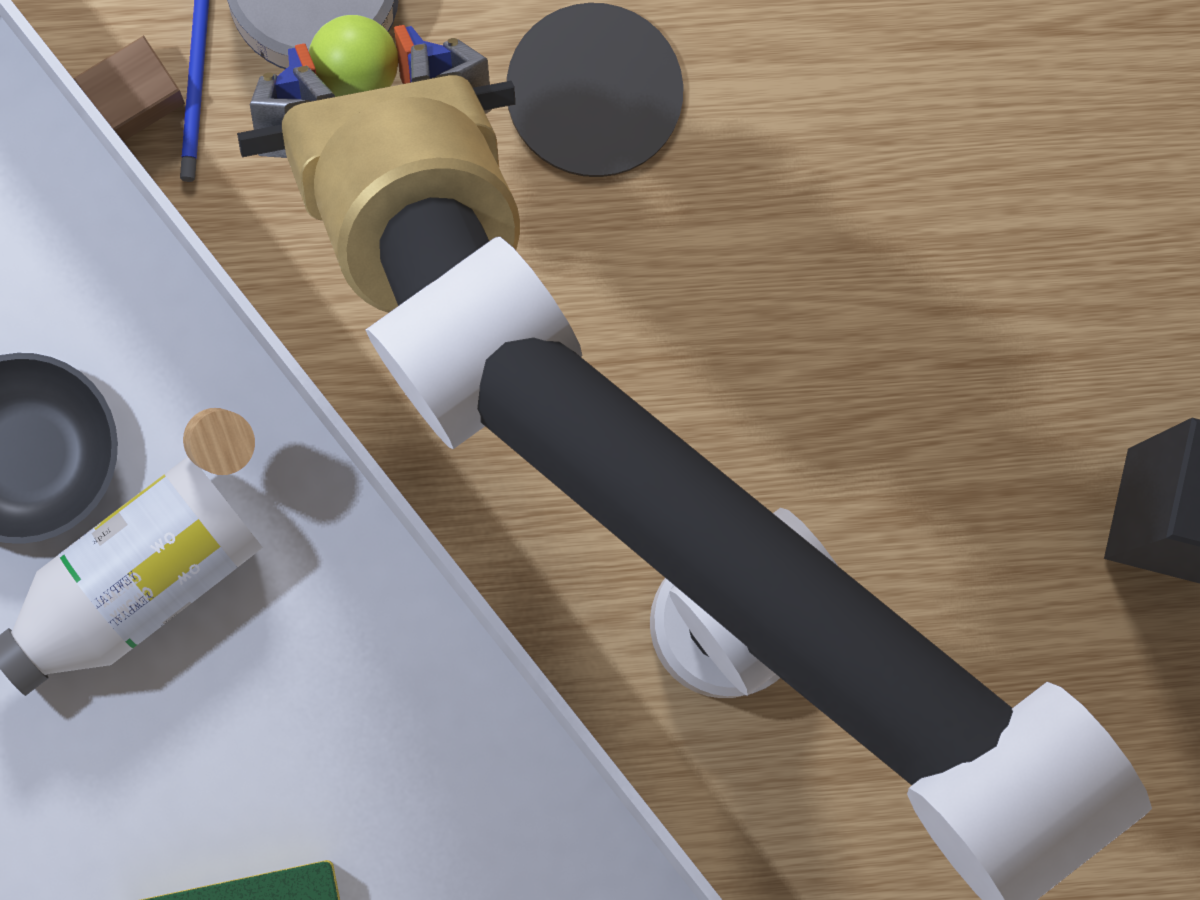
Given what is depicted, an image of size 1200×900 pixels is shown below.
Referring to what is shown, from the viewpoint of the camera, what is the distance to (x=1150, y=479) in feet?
3.781

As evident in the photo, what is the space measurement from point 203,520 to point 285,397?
0.304ft

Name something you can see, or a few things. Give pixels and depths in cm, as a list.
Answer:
- ball (354,55): 105.6 cm
- coaster (595,89): 121.7 cm

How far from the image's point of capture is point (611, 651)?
3.883 feet

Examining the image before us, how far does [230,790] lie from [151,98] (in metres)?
0.336

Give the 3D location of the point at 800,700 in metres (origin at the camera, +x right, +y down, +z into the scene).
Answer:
(0.098, 0.122, 1.186)

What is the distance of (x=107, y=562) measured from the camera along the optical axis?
1.116 metres

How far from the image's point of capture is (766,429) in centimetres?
120.3

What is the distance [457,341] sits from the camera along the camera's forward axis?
34.70 inches

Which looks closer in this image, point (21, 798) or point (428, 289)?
point (428, 289)

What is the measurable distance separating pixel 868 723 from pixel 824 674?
0.073ft

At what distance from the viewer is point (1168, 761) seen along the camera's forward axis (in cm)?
119.4

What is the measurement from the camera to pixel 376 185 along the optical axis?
0.940 metres

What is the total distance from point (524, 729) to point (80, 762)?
21.2cm

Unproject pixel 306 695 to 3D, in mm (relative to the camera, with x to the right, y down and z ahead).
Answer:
(-141, 118, 1168)

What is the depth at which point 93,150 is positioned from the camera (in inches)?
47.14

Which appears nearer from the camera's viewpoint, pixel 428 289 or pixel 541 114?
pixel 428 289

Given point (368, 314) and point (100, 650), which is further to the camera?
point (368, 314)
